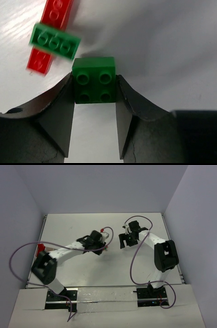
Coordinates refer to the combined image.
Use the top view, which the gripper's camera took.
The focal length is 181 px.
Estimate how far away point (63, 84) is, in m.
0.115
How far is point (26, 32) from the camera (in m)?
0.148
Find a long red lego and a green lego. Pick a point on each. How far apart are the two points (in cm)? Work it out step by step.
Long red lego: at (56, 13), depth ~ 12.5 cm
Green lego: at (55, 40), depth ~ 12.1 cm
Gap in the image plane ~ 2.0 cm
Depth gap = 12.5 - 12.1 = 0.4 cm
Distance = sqrt(gap in the image plane**2 + depth gap**2) = sqrt(2.0**2 + 0.4**2) = 2.0 cm
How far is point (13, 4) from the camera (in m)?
0.140
